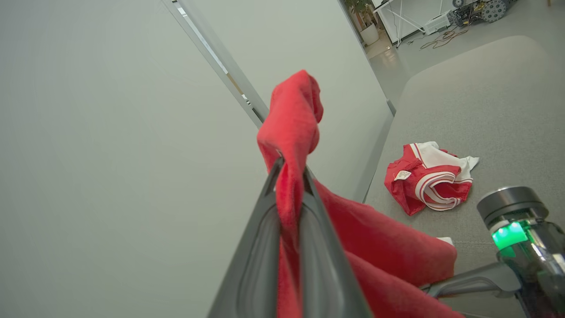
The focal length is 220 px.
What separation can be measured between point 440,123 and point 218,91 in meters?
0.719

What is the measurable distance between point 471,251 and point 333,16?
1.268 m

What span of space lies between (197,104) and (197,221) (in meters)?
0.316

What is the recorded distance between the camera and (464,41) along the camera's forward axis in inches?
86.70

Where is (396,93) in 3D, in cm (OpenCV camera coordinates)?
(120.6, -61.7, 224.6)

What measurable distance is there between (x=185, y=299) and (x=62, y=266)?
253 mm

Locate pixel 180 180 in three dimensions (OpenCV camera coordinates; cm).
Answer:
(-25.6, 7.3, 53.3)

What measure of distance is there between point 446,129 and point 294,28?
72.4cm

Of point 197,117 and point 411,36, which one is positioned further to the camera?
point 411,36

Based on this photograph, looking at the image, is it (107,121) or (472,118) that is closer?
(107,121)

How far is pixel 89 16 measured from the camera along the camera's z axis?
0.458m

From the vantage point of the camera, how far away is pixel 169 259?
48.2cm

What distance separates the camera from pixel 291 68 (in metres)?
0.885

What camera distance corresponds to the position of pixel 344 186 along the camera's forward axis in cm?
97.5

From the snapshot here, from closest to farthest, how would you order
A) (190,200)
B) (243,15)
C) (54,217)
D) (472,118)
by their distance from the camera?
(54,217), (190,200), (472,118), (243,15)

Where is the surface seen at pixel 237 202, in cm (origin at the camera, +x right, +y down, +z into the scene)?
(-13.1, 14.7, 62.5)

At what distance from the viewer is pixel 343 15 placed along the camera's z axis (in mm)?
1263

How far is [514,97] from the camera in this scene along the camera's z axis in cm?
57.0

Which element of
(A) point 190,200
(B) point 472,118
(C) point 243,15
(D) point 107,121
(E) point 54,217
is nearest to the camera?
(E) point 54,217

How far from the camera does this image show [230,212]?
60.6 centimetres

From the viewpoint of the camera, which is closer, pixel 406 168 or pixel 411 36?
pixel 406 168

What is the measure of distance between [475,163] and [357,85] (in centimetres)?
85.7

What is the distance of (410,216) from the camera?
0.500m
